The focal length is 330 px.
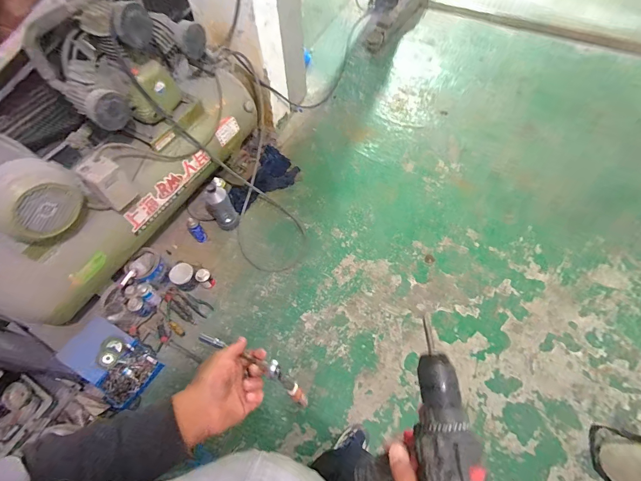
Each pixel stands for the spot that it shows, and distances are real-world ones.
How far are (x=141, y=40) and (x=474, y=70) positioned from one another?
2.259 m

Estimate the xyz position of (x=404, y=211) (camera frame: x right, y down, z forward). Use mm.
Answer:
(455, -156, 1806)

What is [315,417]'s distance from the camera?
1.318 meters

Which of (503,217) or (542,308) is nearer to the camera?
(542,308)

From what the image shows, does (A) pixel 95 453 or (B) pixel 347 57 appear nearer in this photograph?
(A) pixel 95 453

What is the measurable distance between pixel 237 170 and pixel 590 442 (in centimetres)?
197.7

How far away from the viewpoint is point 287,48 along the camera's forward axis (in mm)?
1853

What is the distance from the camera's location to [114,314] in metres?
1.452

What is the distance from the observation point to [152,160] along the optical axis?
1388mm

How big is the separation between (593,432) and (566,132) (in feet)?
6.095

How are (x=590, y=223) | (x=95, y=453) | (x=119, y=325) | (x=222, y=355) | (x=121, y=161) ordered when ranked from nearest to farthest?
(x=95, y=453) → (x=222, y=355) → (x=121, y=161) → (x=119, y=325) → (x=590, y=223)

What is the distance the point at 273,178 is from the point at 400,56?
1523mm

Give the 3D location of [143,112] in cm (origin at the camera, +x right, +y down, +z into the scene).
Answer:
(-67.9, -49.0, 128.0)

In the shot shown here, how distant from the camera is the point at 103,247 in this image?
1.259 metres

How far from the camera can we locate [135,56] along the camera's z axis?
3.859 ft

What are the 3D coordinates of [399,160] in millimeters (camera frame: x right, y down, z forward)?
(474, -481, 1999)

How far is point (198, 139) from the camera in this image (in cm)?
149.5

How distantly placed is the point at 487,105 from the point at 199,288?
7.082 feet

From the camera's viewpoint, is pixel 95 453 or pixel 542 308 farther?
pixel 542 308

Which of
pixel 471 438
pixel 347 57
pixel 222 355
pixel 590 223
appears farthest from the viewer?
pixel 347 57

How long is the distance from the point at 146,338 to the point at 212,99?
1138 mm

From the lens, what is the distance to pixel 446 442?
12.22 inches

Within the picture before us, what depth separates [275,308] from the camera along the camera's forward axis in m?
1.535
